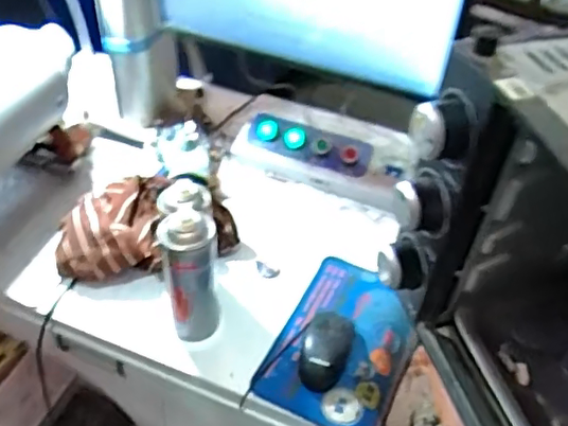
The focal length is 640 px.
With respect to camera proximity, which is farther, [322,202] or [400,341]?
[322,202]

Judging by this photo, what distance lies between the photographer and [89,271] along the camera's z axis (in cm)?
92.0

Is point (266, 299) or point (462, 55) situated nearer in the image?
point (462, 55)

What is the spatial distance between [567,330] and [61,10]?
1264mm

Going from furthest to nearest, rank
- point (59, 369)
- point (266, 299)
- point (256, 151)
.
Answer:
1. point (59, 369)
2. point (256, 151)
3. point (266, 299)

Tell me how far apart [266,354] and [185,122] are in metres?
0.482

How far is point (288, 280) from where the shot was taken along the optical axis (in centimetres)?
107.6

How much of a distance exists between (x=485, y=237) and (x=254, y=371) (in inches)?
16.68

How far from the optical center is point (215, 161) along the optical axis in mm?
1164

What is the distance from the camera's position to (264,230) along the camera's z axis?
1118 millimetres

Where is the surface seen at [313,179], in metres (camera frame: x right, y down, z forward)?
(0.051, -0.059, 1.126)

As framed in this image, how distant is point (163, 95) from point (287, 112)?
0.240 m

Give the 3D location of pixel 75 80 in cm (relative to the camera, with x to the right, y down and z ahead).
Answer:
(-50.2, -32.1, 152.0)

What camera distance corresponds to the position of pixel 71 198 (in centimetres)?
102.8

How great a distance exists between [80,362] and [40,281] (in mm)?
141

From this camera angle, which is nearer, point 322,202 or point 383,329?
point 383,329

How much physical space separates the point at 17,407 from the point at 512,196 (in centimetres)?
144.3

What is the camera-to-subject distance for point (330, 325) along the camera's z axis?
85.2 cm

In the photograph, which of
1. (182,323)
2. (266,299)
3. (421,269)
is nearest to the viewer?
(421,269)

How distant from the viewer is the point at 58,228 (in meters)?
0.990

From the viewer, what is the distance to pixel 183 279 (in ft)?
2.581

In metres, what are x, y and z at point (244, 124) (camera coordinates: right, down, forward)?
(-0.076, -0.168, 1.205)

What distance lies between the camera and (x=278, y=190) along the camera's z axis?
3.729ft
